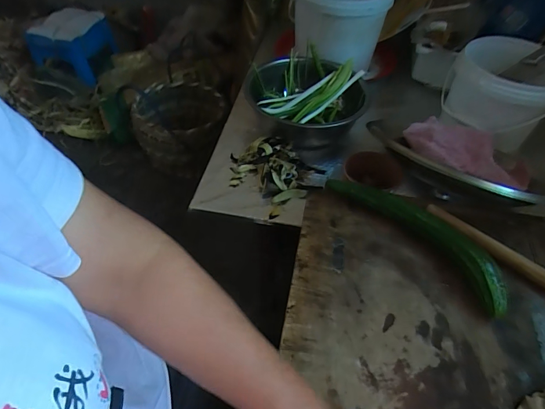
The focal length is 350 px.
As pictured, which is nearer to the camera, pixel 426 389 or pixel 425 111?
pixel 426 389

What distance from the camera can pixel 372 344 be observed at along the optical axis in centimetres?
40.6

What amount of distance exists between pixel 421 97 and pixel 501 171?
30.4 centimetres

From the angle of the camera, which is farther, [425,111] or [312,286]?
[425,111]

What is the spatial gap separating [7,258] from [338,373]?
32.6cm

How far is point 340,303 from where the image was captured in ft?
1.429

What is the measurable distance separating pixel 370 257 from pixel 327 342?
134mm

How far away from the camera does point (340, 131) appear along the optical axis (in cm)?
70.7

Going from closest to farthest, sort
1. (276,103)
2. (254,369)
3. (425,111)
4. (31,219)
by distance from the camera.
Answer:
(31,219), (254,369), (276,103), (425,111)

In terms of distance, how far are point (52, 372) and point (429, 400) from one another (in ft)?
1.152

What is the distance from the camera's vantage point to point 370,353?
15.72 inches

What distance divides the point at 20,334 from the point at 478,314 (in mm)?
458

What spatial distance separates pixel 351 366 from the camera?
39.0 cm

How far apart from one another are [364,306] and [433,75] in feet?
2.368

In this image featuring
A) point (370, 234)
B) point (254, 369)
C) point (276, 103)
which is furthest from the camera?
point (276, 103)

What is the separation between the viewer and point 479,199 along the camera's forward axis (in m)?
0.585

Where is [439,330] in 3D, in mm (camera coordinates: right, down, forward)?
(198, 150, 418)

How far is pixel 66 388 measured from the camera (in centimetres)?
21.4

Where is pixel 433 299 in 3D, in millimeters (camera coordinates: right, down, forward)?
(203, 119, 444)

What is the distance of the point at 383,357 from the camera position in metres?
0.398

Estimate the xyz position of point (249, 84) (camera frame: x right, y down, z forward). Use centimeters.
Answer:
(-5.2, -27.8, 82.5)

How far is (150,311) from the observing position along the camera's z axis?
0.283 m

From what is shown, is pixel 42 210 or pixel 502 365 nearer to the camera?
pixel 42 210
